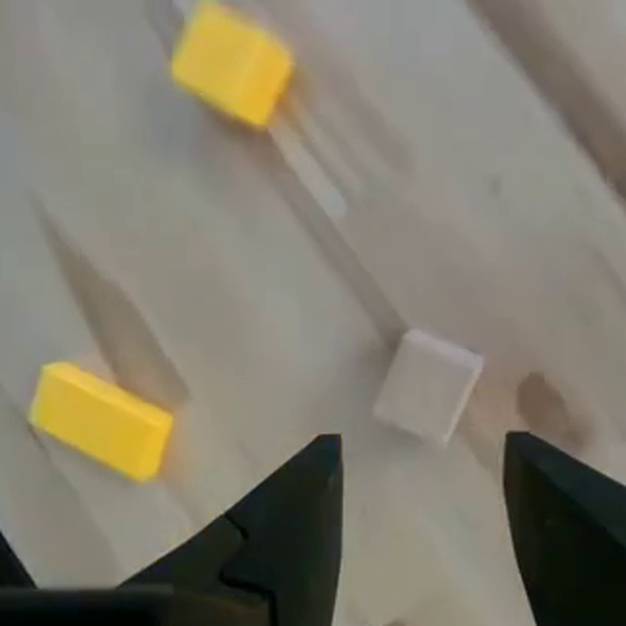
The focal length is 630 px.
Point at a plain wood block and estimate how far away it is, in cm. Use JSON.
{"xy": [433, 375], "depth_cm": 24.0}
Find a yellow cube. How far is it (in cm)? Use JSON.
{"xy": [231, 59], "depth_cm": 22.3}
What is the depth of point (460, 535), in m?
0.248
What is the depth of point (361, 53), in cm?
23.9
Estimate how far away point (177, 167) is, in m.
0.263
